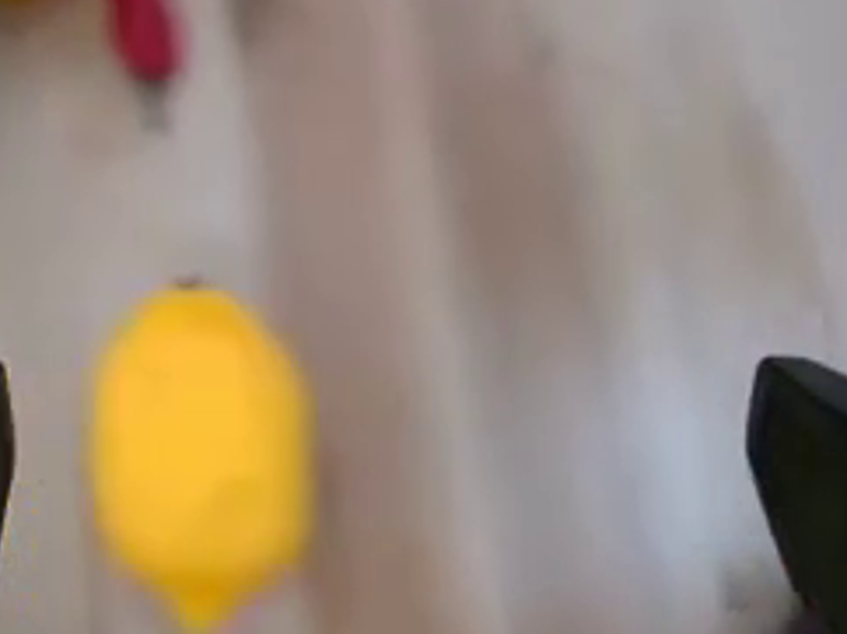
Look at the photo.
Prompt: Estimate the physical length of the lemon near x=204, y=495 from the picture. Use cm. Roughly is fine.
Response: 7 cm

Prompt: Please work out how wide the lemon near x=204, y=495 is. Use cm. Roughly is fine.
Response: 4 cm

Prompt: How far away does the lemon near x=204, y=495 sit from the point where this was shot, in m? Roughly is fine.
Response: 0.22 m

